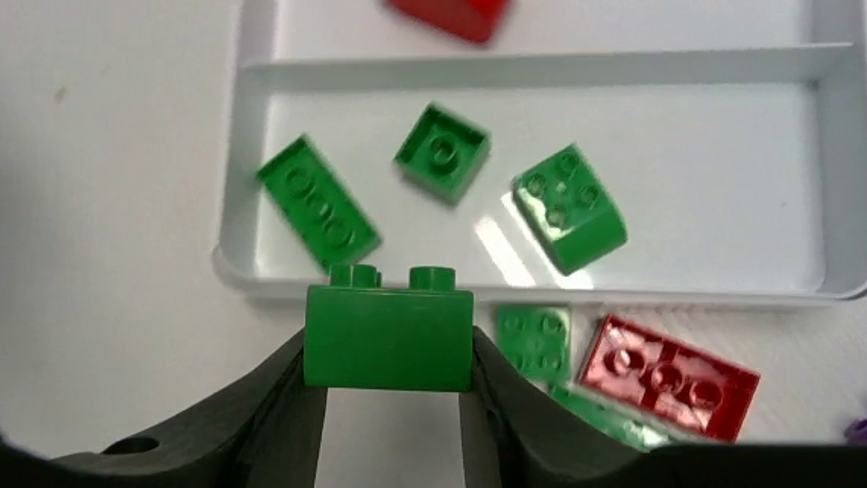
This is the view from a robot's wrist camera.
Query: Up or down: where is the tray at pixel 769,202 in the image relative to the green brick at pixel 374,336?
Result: Up
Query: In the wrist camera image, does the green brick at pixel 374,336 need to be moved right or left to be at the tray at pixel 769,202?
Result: Right
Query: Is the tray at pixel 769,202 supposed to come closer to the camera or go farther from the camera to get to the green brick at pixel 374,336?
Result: Closer
